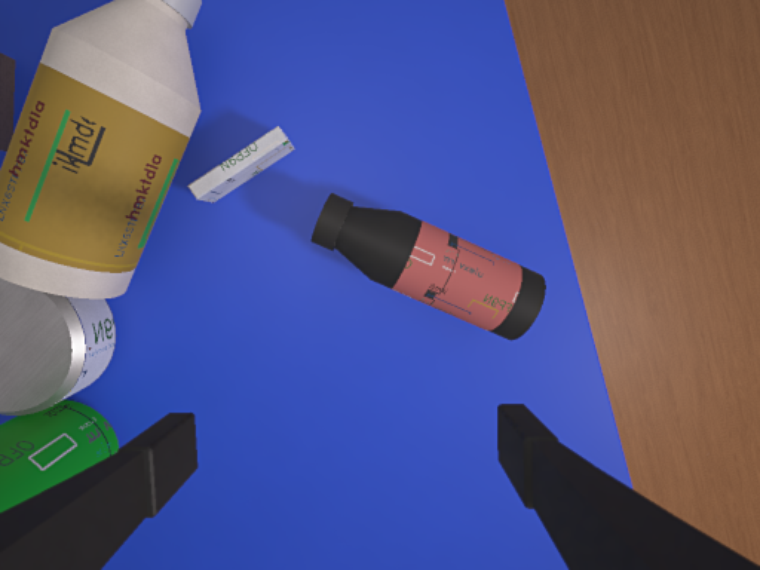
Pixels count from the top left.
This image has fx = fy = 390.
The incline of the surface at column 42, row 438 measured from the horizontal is 90 deg.
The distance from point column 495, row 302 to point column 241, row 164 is 0.156 m.
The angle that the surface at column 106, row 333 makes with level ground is 90 deg.
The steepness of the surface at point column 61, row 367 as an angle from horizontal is 1 deg.
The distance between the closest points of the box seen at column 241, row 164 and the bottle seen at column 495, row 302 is 0.036 m.
